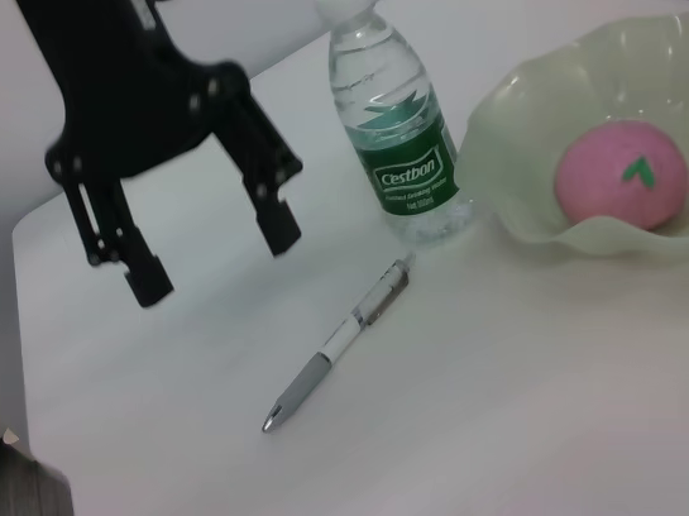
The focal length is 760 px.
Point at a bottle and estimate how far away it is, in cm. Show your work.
Pixel: (396, 130)
Edges: (345, 128), (432, 88)
Span in the image = sqrt((432 - 345)^2 + (128 - 88)^2) = 96 px
Physical span: about 5.7 cm
Distance = focal length * physical span / span in the image = 760 * 5.7 / 96 = 45.1 cm
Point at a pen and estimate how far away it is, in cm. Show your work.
Pixel: (336, 345)
Edges: (265, 431), (407, 265)
Span in the image = sqrt((407 - 265)^2 + (431 - 265)^2) = 218 px
Physical span: about 13.6 cm
Distance = focal length * physical span / span in the image = 760 * 13.6 / 218 = 47.4 cm
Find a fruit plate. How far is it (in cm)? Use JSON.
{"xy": [513, 181], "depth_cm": 47.0}
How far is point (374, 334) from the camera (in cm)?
46.1
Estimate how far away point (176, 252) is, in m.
0.64
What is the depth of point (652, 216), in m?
0.41
